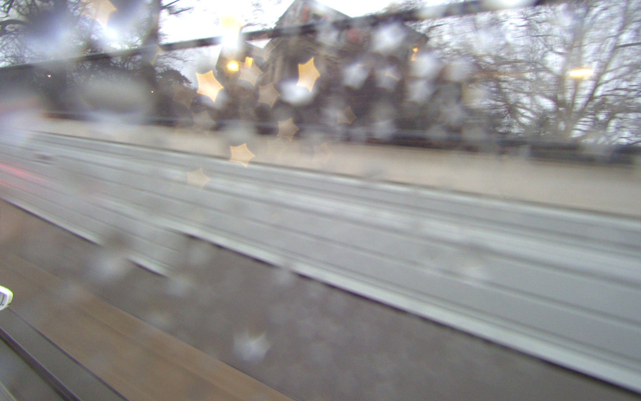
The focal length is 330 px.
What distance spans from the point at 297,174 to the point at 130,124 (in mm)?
2702

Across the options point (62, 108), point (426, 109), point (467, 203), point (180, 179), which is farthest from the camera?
point (62, 108)

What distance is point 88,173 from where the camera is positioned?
4.39m

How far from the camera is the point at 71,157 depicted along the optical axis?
15.4 ft

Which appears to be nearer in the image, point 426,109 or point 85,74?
point 426,109

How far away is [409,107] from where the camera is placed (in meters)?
2.17

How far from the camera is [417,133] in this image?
231cm

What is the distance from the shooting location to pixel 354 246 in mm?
2321

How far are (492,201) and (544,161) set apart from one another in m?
8.75

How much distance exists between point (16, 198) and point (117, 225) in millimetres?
3345

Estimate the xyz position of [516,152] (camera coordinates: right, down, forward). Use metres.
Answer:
(4.64, -1.30, 7.83)

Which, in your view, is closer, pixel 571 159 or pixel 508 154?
pixel 571 159

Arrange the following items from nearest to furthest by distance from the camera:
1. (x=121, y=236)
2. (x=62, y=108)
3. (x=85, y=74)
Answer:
(x=121, y=236) → (x=85, y=74) → (x=62, y=108)

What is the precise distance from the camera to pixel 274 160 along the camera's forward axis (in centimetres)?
1199

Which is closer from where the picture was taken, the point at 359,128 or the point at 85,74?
the point at 359,128

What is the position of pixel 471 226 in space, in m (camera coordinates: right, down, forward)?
(0.90, 0.09, 1.98)

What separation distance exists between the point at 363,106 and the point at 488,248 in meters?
1.24

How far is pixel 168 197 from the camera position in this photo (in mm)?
3473

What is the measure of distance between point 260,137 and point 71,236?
852 centimetres

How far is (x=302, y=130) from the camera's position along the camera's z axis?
39.5 feet

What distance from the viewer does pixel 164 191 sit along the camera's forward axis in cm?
353

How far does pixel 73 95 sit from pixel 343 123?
5063mm

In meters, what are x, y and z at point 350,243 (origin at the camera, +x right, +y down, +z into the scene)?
(0.20, 0.23, 2.35)
